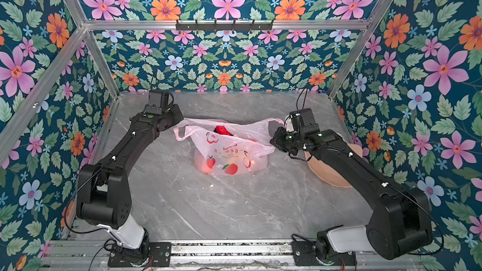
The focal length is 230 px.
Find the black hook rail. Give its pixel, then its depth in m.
(215, 26), 0.939 m
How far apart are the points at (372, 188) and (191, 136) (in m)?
0.54
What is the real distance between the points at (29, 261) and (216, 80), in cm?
100.5
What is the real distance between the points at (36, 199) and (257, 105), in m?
0.98
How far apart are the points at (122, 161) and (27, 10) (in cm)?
59.3
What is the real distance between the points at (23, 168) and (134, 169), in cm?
37.1
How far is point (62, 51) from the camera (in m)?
0.82
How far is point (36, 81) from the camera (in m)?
0.72
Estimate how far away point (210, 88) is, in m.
1.24
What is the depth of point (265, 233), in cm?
80.3
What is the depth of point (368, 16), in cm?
93.5
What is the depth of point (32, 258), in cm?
71.3
